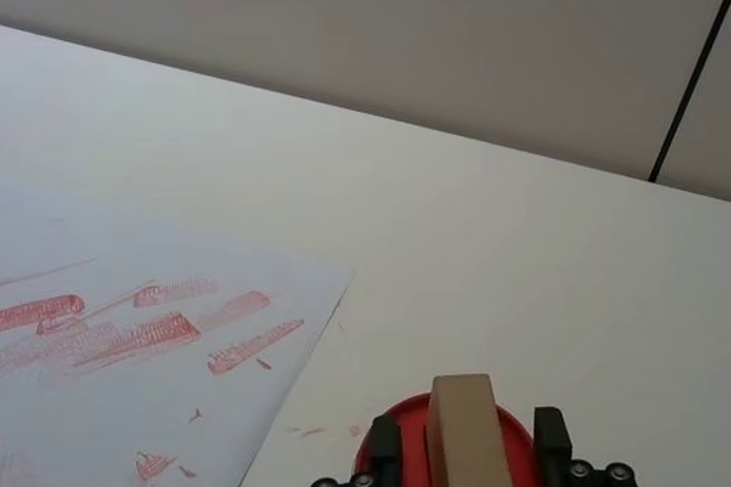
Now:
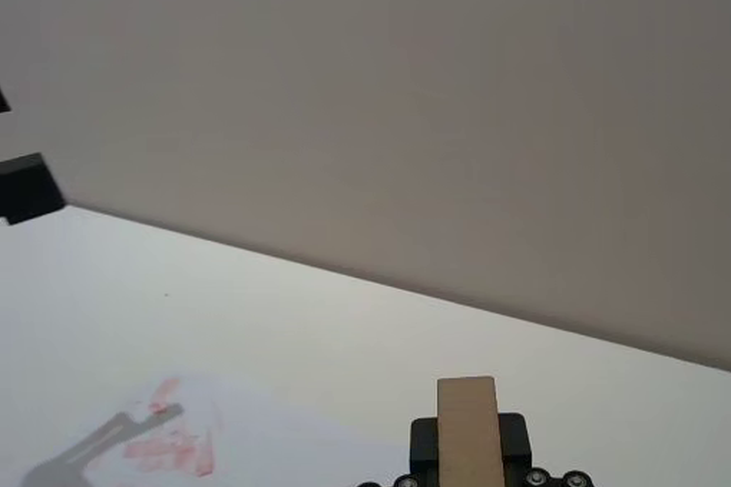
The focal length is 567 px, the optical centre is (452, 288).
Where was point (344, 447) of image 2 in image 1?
[70, 227]
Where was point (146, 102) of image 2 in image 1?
out of view
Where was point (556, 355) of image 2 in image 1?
[352, 136]
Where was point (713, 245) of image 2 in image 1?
out of view
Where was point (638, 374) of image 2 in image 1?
[440, 154]
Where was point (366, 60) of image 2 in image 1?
out of view
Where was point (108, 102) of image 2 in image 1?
out of view
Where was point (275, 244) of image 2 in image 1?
out of view
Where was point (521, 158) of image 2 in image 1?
out of view
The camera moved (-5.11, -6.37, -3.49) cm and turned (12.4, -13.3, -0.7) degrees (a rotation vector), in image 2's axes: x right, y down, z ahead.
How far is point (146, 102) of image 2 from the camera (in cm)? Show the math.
Same point in image 1: out of view, so can't triangulate
Depth ≈ 49.6 cm
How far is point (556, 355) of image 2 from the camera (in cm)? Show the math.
Same point in image 1: (352, 136)
Lens distortion: small
Corrected for the turn = (352, 136) rotated by (-12.4, 13.3, 0.7) degrees = (487, 263)
Shift in y = 263 - 355 = -92 px
Pixels from centre = 263 - 288 = -25 px
Depth = (focal length * move down - pixels from centre * move ahead) / shift = (567 * (-6.37) - (-25) * (-3.49)) / (-92) = (-3611.79 - 87.25) / (-92) = -3699.04 / (-92) = 40.2 cm
